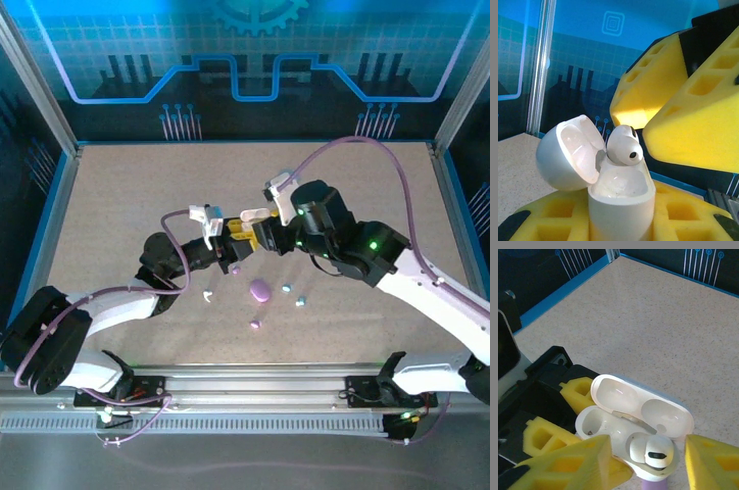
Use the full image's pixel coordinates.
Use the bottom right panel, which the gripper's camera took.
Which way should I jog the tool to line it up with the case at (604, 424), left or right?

left

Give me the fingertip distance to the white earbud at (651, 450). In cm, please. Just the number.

0.6

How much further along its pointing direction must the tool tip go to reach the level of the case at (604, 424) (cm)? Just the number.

1.8

